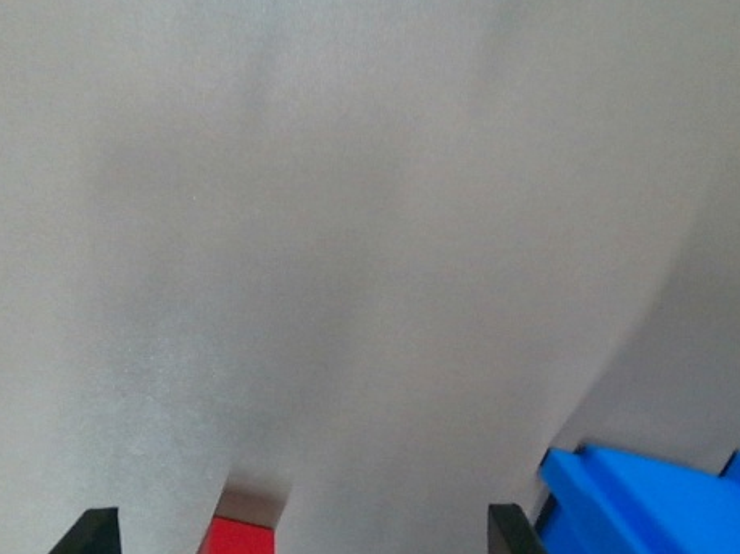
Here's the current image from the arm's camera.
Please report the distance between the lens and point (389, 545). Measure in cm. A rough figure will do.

35

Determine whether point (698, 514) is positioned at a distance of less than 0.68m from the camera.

Yes.

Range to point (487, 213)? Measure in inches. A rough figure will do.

12

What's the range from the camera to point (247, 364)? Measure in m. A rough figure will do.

0.31

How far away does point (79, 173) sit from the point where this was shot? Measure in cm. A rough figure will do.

27

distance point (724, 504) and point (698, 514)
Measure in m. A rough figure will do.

0.04

